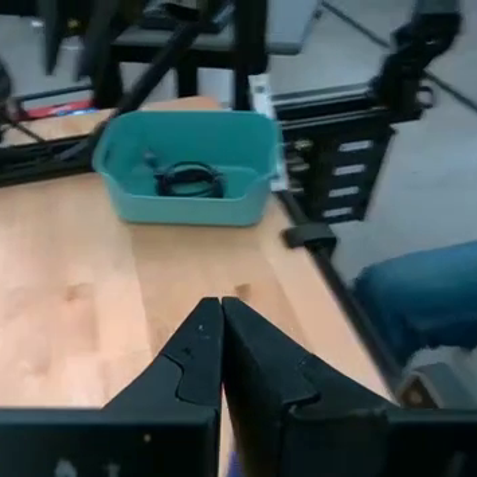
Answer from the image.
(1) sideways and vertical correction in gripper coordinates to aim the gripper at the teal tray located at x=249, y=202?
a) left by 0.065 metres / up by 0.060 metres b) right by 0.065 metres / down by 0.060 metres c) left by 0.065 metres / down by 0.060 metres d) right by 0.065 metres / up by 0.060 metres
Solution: b
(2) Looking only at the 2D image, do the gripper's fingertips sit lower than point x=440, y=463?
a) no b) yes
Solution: a
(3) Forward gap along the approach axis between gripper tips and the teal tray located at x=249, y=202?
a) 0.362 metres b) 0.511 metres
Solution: a
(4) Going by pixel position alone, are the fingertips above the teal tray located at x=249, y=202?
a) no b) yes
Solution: a
